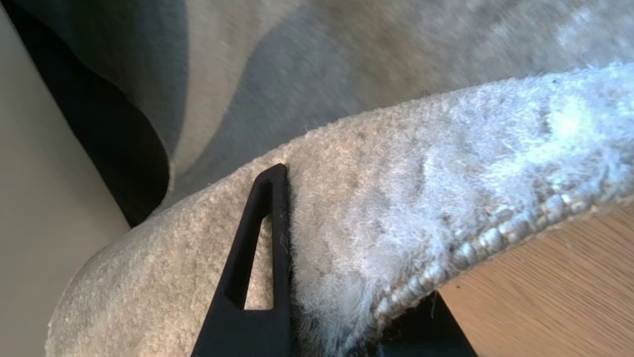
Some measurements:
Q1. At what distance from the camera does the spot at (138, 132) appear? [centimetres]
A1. That's 44.4 centimetres.

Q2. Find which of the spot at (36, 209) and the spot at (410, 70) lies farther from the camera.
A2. Farther: the spot at (36, 209)

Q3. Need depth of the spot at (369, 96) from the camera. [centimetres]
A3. 25.9 centimetres or so.

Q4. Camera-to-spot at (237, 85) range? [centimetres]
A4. Maybe 32.4 centimetres.

